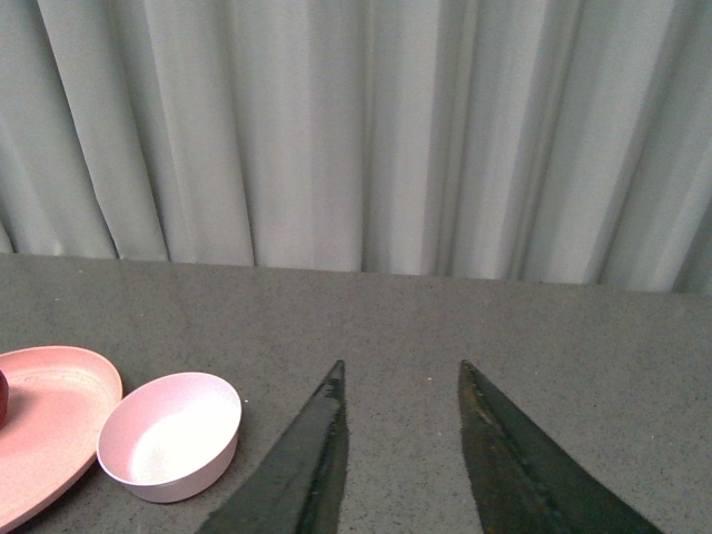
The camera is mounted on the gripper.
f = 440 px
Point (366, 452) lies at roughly 421 millimeters from the camera.
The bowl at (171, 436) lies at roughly 429 millimeters from the camera.
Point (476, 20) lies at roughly 556 millimeters from the camera.
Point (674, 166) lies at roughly 610 millimeters from the camera.
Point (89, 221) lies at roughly 702 millimeters from the camera.
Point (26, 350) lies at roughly 493 millimeters from the camera.
